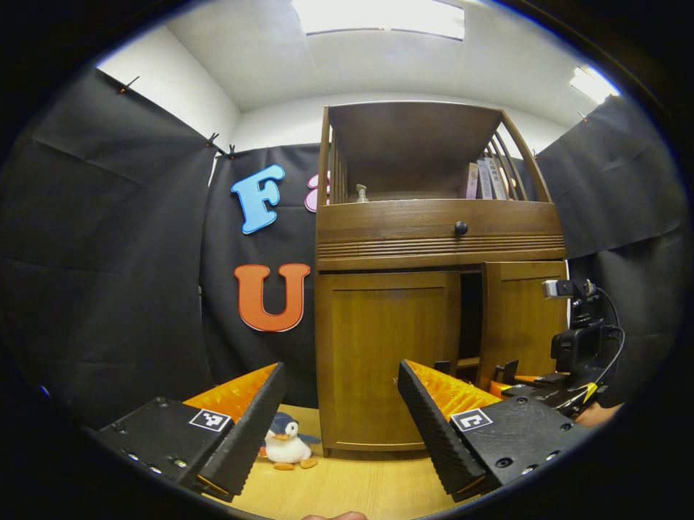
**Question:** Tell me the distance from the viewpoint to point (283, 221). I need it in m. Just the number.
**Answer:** 0.839

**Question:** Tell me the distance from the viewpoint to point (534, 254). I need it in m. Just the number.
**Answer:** 0.333

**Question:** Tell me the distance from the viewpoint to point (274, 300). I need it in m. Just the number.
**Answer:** 0.775

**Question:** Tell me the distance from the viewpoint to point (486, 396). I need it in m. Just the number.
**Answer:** 0.078

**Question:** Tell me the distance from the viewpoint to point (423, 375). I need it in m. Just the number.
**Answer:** 0.116

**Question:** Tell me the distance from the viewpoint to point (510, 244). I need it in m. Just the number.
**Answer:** 0.350

